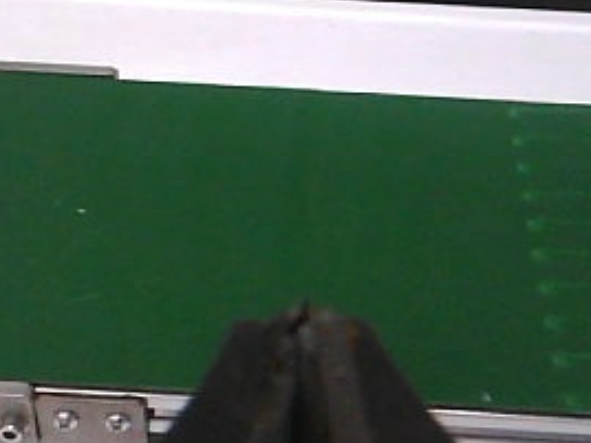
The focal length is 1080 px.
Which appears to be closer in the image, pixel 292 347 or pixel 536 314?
pixel 292 347

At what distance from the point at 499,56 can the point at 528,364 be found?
0.26 metres

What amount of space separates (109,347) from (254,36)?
270mm

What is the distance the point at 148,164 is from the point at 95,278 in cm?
5.8

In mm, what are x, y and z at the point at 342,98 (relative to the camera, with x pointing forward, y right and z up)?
(434, 19, 50)

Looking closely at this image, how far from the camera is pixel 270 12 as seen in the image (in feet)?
1.93

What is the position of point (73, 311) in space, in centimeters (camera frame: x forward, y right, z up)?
(35.4, -7.2, -2.9)

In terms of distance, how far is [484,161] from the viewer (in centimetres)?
41.0

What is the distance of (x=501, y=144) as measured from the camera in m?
0.42

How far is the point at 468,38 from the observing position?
577mm

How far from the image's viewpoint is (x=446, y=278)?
36.9 centimetres

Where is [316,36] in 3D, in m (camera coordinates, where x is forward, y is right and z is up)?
(0.575, 0.011, 0.099)

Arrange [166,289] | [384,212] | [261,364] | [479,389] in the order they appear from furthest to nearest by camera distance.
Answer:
1. [384,212]
2. [166,289]
3. [479,389]
4. [261,364]

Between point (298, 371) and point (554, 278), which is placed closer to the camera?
point (298, 371)

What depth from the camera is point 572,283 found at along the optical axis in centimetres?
37.0

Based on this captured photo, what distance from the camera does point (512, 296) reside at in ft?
1.20

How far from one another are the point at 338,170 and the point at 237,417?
310mm

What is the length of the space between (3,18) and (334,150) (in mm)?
250

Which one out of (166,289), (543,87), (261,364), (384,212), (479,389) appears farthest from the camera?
(543,87)

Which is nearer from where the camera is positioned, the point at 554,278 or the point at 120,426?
the point at 120,426

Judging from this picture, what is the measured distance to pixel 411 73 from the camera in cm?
55.5

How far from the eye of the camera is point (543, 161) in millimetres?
411

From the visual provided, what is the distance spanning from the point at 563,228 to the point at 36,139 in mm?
198
